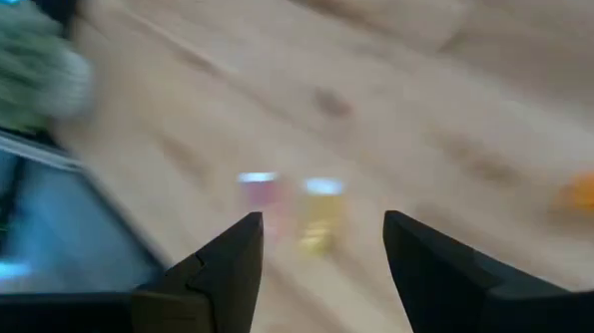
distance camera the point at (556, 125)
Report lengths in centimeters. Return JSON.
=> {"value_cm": 20.2}
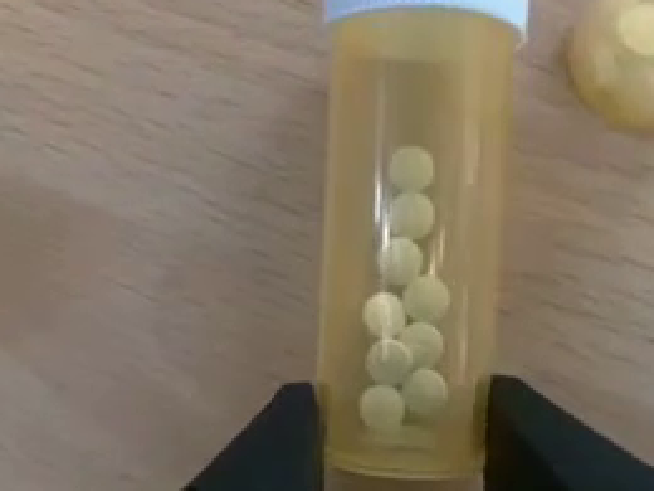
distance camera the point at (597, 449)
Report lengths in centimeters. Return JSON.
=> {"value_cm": 8.2}
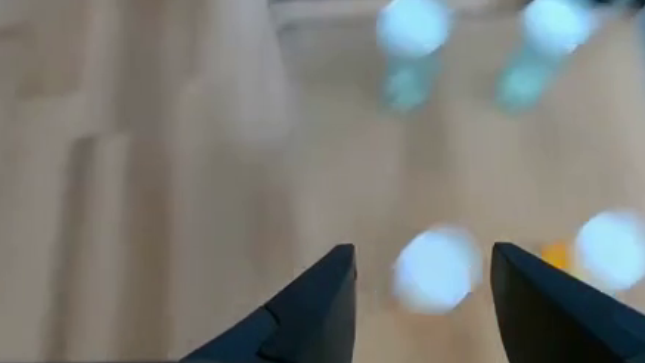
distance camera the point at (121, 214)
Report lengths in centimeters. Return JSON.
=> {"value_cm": 39.7}
